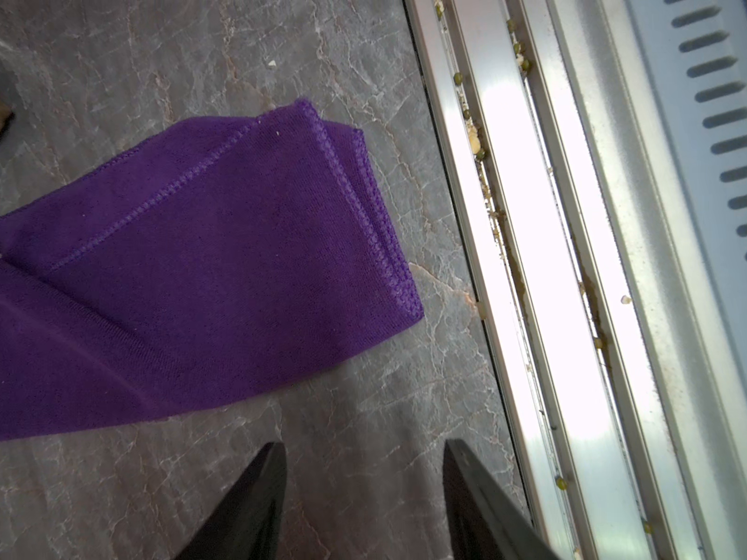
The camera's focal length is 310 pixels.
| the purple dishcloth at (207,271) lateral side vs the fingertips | left |
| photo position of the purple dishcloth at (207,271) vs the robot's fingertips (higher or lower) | higher |
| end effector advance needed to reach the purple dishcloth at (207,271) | 95 millimeters |
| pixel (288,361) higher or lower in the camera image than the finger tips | higher |
